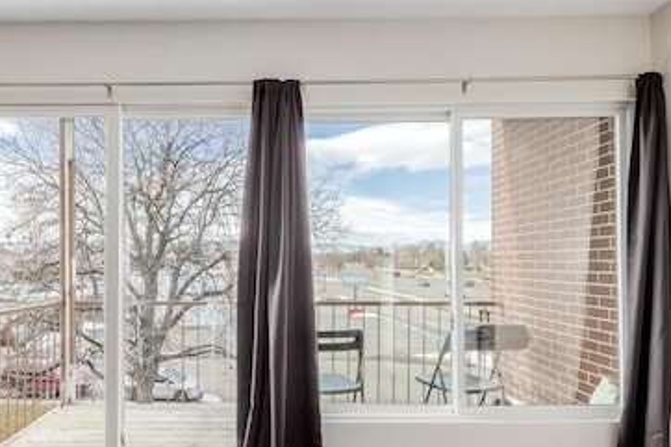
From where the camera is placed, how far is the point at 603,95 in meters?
3.27

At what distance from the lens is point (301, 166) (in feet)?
9.60

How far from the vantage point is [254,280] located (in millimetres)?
2873

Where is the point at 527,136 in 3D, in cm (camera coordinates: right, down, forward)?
(103, -47, 334)

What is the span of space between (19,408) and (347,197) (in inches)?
86.9

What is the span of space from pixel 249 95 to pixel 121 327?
143 centimetres

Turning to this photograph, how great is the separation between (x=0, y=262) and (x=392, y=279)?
7.17 feet

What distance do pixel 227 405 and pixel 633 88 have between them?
2.76 metres

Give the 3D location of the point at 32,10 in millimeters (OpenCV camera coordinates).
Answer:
(-1560, -1098, 2770)

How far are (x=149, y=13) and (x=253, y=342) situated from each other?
70.5 inches

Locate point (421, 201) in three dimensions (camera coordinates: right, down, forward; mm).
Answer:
(462, -116, 3264)

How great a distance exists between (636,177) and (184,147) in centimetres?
238

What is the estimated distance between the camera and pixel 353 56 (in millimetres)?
3131

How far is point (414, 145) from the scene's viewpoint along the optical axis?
3270 millimetres

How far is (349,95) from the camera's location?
311cm

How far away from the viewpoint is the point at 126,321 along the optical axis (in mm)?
2956

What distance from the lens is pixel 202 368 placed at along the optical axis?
3049 millimetres

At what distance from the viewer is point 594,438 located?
3.13m
